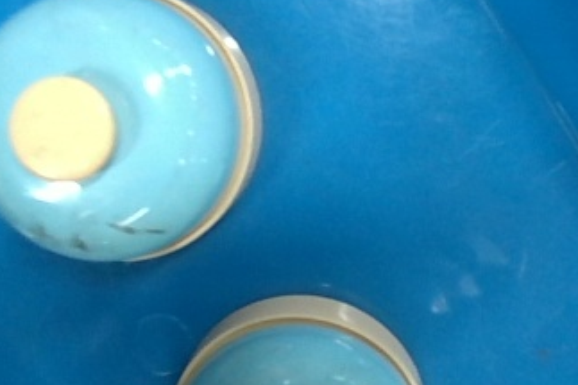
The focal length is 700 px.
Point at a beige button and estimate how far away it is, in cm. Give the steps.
Pixel: (63, 128)
Endpoints: (9, 128), (115, 128)
Size in the image = 115 - 9 = 106 px
Physical size ≈ 2.1 cm
Distance = focal length · physical size / size in the image = 700 · 2.1 / 106 = 13.9 cm
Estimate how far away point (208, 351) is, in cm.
16.6
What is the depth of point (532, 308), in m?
0.174
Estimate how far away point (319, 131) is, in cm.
17.2
